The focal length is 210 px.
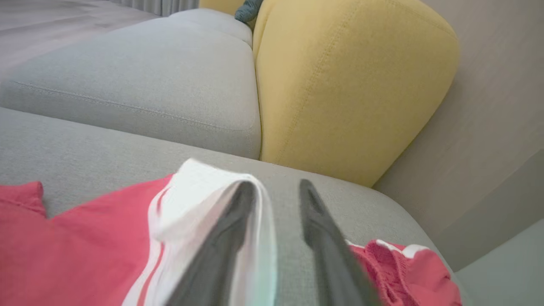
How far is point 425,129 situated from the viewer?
470 mm

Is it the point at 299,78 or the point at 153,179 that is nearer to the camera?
the point at 153,179

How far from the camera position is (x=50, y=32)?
1367 millimetres

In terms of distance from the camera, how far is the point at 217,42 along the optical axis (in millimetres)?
956

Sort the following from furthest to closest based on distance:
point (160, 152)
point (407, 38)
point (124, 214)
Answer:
point (407, 38), point (160, 152), point (124, 214)

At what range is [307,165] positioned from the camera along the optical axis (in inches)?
18.96

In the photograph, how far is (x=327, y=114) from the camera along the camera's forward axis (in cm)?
40.7

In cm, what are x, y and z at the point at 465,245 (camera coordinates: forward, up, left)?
(39.7, -14.9, -38.0)

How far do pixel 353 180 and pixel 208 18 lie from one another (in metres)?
1.59

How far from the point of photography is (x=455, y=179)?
394 millimetres

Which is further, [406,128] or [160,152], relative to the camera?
[406,128]

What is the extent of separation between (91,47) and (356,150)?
2.303 ft

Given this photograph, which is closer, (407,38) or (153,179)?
(153,179)

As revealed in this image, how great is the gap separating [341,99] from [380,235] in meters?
0.24

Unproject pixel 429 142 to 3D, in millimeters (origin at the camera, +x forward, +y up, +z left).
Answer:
(456, 62, -348)

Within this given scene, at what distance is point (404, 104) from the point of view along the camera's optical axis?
15.75 inches

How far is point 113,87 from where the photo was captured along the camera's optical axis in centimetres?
42.8

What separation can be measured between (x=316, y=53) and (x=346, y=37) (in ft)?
0.18

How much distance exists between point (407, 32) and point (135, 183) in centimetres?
45.4

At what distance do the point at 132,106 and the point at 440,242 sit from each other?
2.239 ft

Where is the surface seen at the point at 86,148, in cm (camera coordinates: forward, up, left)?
(25.4, 2.7, 23.0)

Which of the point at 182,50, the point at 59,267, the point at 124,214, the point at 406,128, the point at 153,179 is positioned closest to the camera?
the point at 59,267

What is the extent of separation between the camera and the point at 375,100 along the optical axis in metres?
0.39
